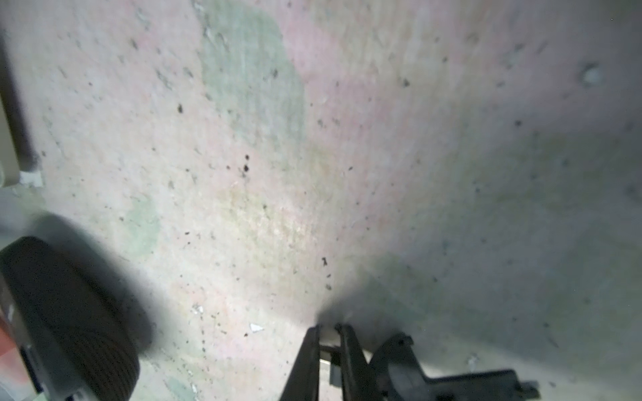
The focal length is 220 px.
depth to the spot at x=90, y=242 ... 12 cm
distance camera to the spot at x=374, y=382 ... 6 cm
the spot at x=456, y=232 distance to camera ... 7 cm
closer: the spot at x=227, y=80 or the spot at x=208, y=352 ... The spot at x=227, y=80
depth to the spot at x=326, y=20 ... 6 cm
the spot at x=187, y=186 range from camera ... 9 cm
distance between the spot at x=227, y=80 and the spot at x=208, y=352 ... 13 cm
